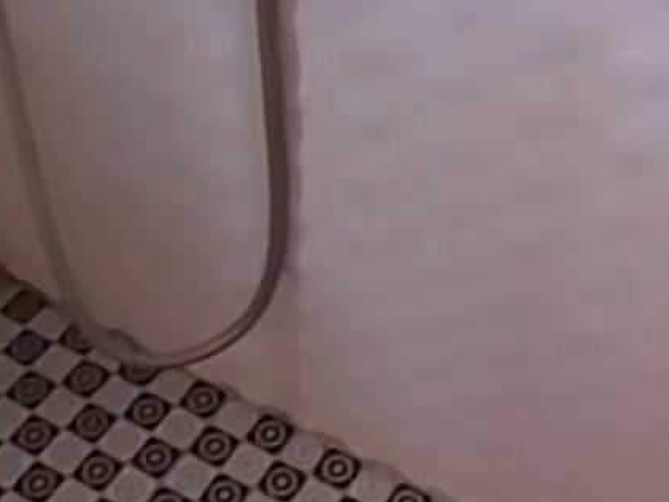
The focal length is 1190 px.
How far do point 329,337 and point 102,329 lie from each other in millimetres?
267

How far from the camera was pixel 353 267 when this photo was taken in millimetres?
856

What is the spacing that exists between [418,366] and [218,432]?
241 millimetres

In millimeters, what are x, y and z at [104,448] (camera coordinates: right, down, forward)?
(-199, 172, 1050)

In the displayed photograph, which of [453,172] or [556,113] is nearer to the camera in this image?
[556,113]

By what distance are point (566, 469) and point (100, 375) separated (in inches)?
17.19

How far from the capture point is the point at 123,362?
1.086 m

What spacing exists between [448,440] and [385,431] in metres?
0.063

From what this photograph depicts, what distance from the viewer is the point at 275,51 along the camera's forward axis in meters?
0.755

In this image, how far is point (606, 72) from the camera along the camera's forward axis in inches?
24.84

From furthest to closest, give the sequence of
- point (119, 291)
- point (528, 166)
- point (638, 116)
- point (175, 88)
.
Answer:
point (119, 291) > point (175, 88) > point (528, 166) > point (638, 116)

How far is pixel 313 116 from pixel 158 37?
12.7cm

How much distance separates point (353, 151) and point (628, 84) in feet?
0.684

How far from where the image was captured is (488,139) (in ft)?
2.321

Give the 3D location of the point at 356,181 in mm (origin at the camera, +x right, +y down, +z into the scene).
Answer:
(15, -46, 795)

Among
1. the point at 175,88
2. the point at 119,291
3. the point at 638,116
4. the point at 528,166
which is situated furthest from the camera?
the point at 119,291

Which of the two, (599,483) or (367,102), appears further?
(599,483)

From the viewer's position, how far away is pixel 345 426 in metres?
1.012

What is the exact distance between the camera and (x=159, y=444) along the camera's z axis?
1.049m

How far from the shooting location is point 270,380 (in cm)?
100.9

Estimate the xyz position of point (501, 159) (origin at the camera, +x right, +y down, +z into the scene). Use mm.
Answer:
(101, -55, 713)

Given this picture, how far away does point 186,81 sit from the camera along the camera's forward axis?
830mm

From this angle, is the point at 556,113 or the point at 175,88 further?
the point at 175,88
